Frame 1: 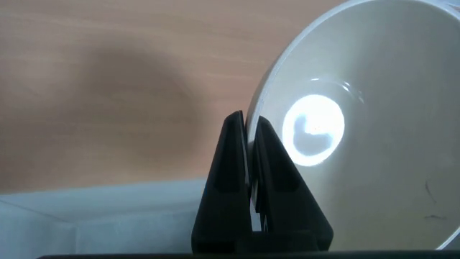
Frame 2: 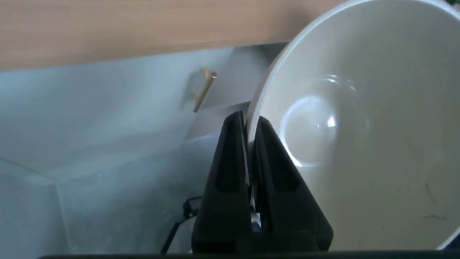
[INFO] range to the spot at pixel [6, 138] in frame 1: 22.8 centimetres
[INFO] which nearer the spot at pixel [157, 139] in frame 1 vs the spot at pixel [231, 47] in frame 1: the spot at pixel [157, 139] in frame 1
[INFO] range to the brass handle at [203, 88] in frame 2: 44.0 centimetres
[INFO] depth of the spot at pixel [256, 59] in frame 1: 39.4 centimetres
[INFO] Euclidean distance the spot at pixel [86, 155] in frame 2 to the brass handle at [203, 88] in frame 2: 39.1 centimetres
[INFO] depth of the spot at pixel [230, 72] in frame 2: 72.3 centimetres
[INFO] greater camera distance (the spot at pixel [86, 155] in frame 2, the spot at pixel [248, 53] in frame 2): the spot at pixel [248, 53] in frame 2
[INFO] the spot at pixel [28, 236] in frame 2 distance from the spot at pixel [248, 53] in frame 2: 78.5 centimetres
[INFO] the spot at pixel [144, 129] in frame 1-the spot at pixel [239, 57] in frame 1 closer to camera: the spot at pixel [144, 129] in frame 1
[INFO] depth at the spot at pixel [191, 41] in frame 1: 35.0 centimetres
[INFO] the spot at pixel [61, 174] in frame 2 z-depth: 70.0 centimetres
